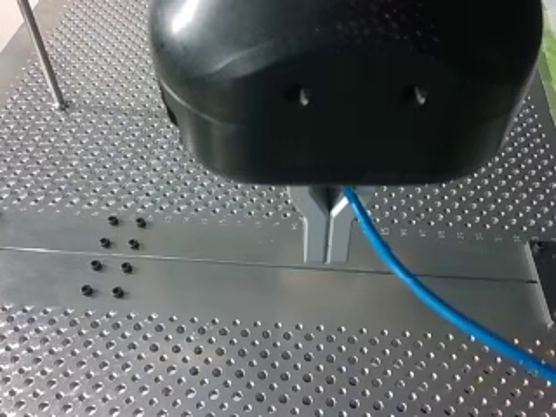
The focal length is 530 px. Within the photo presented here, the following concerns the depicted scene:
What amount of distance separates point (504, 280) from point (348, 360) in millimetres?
188

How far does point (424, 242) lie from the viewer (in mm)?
562

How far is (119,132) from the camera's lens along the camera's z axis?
2.233ft

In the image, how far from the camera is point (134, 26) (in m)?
0.85

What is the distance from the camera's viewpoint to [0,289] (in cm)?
52.0

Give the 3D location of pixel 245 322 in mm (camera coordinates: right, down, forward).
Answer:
(-30, 108, 496)

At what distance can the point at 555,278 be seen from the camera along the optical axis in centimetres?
52.6

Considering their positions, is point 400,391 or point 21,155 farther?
point 21,155

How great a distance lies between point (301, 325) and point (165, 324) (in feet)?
0.42

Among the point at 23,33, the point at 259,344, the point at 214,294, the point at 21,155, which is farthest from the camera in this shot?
the point at 23,33

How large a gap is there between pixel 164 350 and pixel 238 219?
16.7cm

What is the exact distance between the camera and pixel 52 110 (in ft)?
2.33

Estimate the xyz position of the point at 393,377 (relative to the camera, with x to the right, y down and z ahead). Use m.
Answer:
(0.102, 0.149, 0.459)

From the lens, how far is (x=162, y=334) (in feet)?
1.60

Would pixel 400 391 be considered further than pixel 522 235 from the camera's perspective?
No

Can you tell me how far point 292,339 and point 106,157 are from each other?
13.05 inches

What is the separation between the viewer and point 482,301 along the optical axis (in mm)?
513

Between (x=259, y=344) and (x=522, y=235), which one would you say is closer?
(x=259, y=344)

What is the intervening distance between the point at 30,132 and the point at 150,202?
0.20 meters

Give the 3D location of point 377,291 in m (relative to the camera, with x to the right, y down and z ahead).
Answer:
(0.099, 0.082, 0.521)

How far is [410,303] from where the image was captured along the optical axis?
20.14 inches

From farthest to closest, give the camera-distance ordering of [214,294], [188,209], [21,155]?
[21,155] > [188,209] > [214,294]

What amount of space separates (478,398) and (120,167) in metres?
0.46
